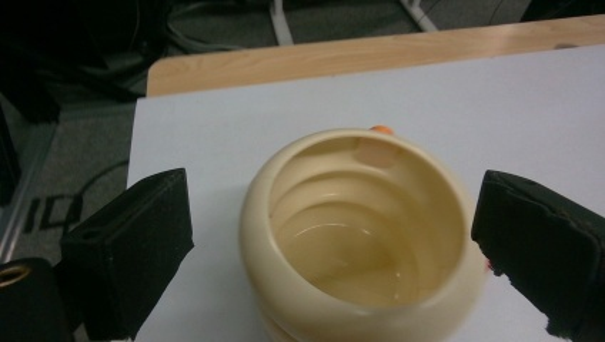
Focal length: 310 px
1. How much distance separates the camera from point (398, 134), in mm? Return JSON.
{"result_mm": 286}
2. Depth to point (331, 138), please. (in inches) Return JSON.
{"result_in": 5.9}
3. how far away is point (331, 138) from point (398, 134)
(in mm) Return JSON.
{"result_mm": 156}
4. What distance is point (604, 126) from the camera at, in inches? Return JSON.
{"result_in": 12.0}
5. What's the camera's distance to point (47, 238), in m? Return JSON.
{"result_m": 0.882}
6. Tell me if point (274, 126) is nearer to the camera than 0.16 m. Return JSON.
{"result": false}
